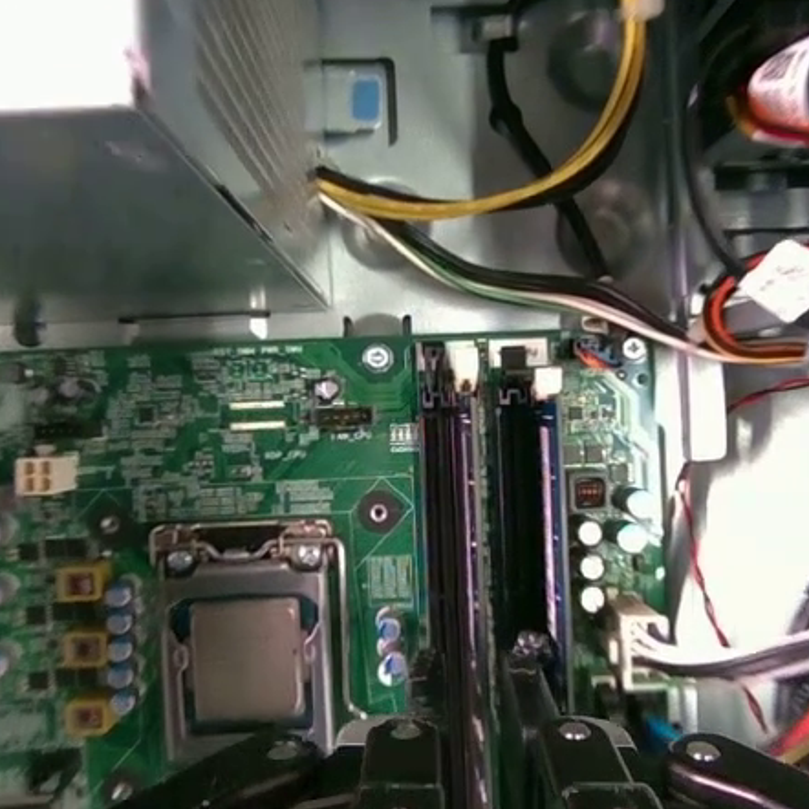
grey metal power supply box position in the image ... column 48, row 191
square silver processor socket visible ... yep
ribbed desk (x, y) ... not found
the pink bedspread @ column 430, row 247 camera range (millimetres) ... not found
